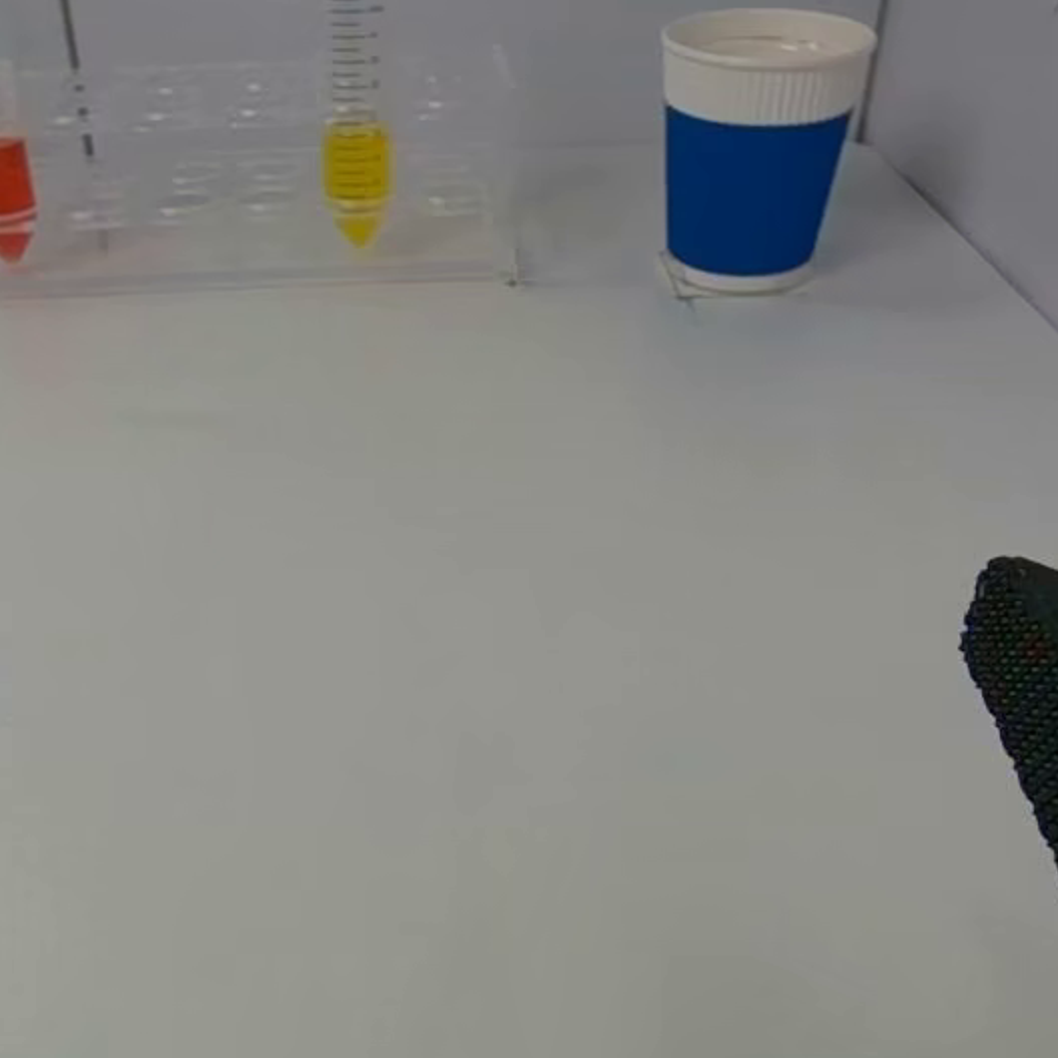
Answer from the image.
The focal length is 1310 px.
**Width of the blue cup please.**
63 millimetres

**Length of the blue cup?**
108 millimetres

